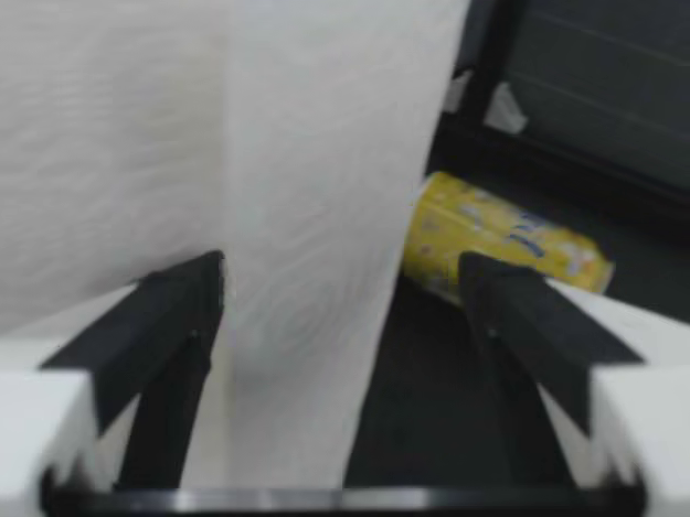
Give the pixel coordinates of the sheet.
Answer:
(321,215)

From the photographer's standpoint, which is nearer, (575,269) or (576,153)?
(575,269)

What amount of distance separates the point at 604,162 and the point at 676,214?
0.220ft

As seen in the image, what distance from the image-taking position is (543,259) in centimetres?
39.0

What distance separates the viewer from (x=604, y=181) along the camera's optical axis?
1.761ft

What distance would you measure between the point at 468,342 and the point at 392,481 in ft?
0.351

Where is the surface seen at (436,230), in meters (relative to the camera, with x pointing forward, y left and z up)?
(0.410, -0.053, 0.016)

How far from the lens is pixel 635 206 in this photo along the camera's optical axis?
0.525 m

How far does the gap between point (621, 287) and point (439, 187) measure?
14.7cm

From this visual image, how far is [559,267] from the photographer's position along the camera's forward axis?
387 mm

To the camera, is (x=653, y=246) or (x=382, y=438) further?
(x=653, y=246)

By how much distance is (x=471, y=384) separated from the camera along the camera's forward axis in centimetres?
39.3

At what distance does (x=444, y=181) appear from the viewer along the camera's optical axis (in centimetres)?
43.2

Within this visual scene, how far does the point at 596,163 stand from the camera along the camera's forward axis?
548 millimetres

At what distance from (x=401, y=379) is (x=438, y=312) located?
0.060 m

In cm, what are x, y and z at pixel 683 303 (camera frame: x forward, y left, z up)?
(46.6, -22.4, -3.0)

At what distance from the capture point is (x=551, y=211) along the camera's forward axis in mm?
519

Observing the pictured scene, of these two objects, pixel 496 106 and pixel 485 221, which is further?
pixel 496 106
